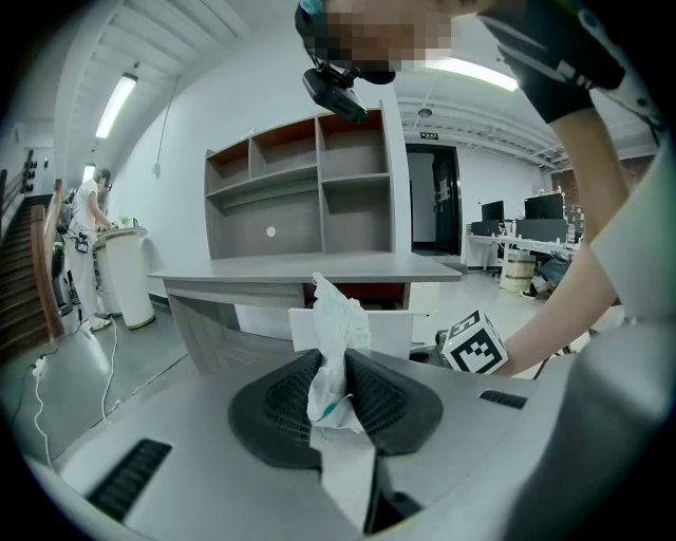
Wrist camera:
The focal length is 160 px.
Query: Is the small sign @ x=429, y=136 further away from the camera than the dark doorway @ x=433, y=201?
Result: no
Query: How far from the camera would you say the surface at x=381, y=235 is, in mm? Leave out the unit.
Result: 676
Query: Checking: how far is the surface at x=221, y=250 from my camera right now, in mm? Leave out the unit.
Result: 783
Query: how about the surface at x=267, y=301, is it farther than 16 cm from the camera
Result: yes
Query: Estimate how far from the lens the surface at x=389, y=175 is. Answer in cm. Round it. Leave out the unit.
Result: 51
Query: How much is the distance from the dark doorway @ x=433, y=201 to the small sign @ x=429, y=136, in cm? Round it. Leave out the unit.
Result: 185
